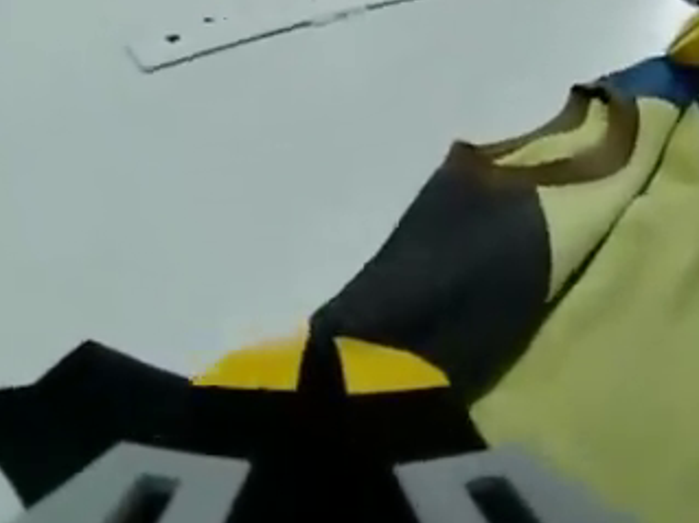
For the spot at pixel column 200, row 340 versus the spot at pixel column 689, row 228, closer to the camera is the spot at pixel column 200, row 340.
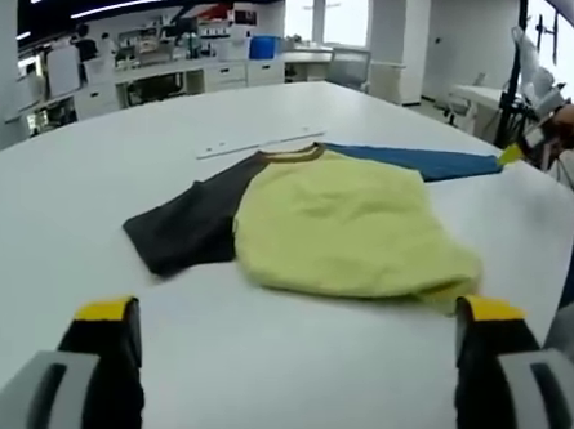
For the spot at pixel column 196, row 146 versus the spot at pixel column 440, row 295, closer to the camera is the spot at pixel column 440, row 295.
